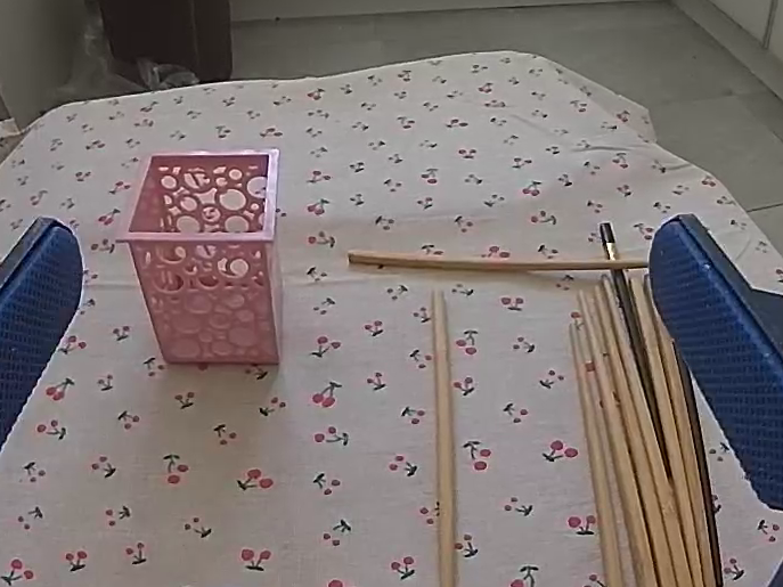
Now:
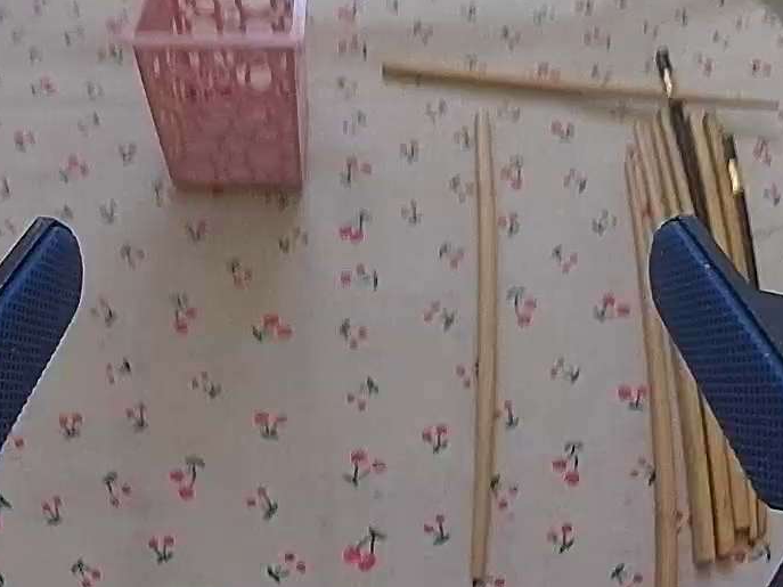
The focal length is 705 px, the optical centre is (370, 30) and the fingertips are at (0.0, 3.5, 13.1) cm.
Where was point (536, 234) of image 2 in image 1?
[489, 393]
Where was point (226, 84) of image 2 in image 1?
[208, 274]
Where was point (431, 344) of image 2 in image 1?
[397, 490]
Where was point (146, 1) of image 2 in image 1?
[137, 203]
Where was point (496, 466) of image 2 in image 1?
out of view
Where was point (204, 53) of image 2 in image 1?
[188, 246]
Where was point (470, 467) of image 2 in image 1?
out of view
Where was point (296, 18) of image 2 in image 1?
[269, 217]
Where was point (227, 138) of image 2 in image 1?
[210, 320]
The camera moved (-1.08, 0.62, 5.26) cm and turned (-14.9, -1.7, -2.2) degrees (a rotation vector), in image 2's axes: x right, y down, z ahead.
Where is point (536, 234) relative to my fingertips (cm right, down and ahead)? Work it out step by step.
In image 1: (489, 393)
Lens distortion: too large to triangulate
Estimated depth ≈ 32.3 cm
Right of the camera ≈ 8.0 cm
Down from the camera ≈ 9.8 cm
Offset = (right, down, depth) − fingertips = (8.0, 9.8, 32.3) − (0.0, 3.5, 13.1) = (8.0, 6.3, 19.2) cm
Between the fingers? no
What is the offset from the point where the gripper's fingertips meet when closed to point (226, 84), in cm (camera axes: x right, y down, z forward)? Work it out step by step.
In image 1: (208, 274)
Lens distortion: too large to triangulate
Estimated depth ≈ 29.6 cm
Right of the camera ≈ -6.2 cm
Down from the camera ≈ 2.3 cm
Offset = (right, down, depth) − fingertips = (-6.2, 2.3, 29.6) − (0.0, 3.5, 13.1) = (-6.2, -1.2, 16.5) cm
Between the fingers? no
